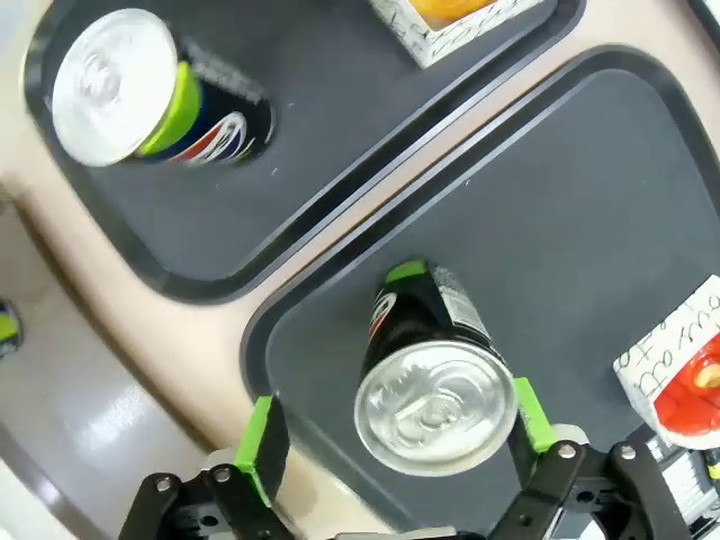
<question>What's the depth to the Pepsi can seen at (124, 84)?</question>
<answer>9.9 cm</answer>
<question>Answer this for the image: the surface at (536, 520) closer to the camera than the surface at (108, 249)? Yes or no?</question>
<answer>Yes</answer>
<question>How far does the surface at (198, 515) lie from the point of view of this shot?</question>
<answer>8.4 cm</answer>
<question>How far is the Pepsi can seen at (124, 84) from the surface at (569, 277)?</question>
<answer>23.9 cm</answer>
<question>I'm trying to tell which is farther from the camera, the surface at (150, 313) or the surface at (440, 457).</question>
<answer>The surface at (150, 313)</answer>
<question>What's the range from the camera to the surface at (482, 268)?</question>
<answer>22.4 cm</answer>
